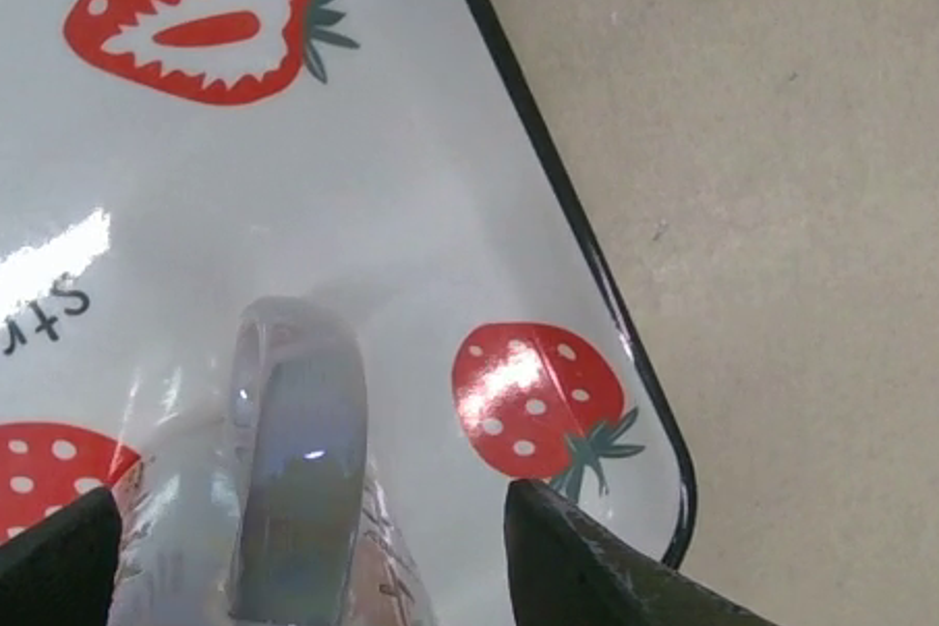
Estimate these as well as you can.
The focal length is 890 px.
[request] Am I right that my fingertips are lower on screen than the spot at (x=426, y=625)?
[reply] no
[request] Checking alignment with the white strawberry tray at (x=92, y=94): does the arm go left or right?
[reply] left
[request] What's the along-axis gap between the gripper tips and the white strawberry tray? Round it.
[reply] 0.11 m
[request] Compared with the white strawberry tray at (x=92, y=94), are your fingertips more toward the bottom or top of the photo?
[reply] bottom
